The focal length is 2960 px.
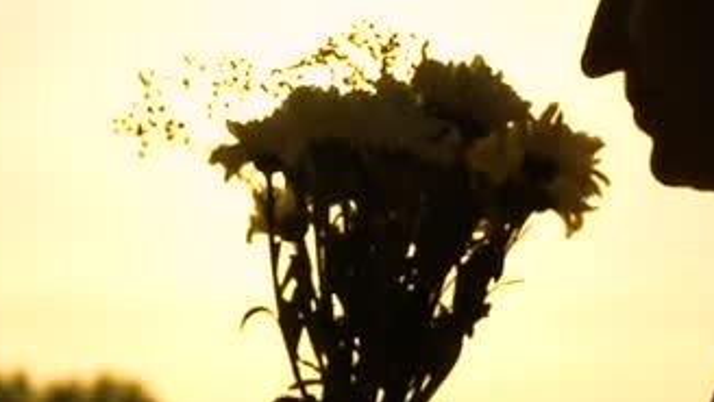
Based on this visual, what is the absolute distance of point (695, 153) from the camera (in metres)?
4.74

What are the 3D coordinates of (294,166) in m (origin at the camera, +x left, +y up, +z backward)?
(0.11, 0.06, -5.24)

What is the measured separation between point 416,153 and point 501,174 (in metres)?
0.15

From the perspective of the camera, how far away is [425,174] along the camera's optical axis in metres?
5.21

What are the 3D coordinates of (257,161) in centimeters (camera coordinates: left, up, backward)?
(18, 7, -532)

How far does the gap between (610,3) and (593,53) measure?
0.09 m

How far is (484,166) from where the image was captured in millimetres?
5202

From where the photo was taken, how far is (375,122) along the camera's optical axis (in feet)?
17.0

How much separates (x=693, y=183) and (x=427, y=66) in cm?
72

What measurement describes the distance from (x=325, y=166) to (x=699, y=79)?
800mm

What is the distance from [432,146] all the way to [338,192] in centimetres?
18

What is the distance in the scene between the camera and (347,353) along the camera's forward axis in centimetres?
521

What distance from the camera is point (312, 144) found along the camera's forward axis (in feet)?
17.1

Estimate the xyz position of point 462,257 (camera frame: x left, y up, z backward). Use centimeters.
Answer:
(-19, -10, -525)

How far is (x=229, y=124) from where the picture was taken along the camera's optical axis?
5336 millimetres

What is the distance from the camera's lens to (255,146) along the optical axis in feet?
17.4

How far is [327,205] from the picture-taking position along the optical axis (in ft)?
17.2

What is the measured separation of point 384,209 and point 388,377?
29 centimetres
